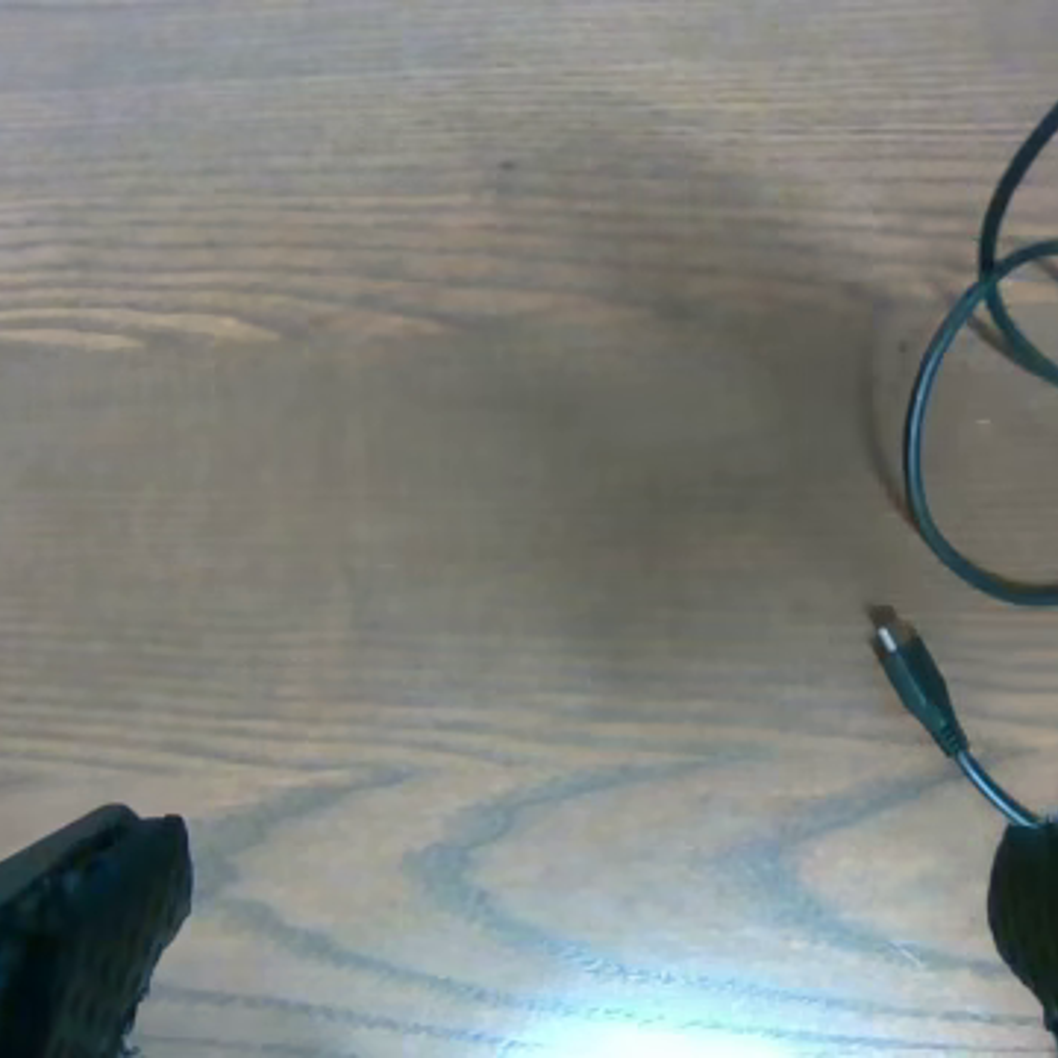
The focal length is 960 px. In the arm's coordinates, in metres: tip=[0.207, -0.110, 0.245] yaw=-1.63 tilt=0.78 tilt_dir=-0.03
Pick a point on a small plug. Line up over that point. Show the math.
Small plug: pixel (906, 662)
Spot straight below the gripper: (616, 854)
Offset right in the picture ≈ 0.106 m
Offset up in the picture ≈ 0.067 m
Picture right, in the arm's axes = (cos(yaw), sin(yaw)) = (cos(-1.63), sin(-1.63)) = (-0.059, -0.998)
Picture up, in the arm's axes = (-sin(yaw), cos(yaw)) = (0.998, -0.059)
Move = offset right × picture right + offset up × picture up = 0.106 × (-0.059, -0.998) + 0.067 × (0.998, -0.059) = (0.061, -0.110) m
Target = tip + move = (0.207, -0.110) + (0.061, -0.110) = (0.268, -0.220) m
Distance to move = √(0.061² + (-0.110)²) = 0.126 m
Lined up already (within 0.02 m)? 0.126 ≥ 0.02, so no
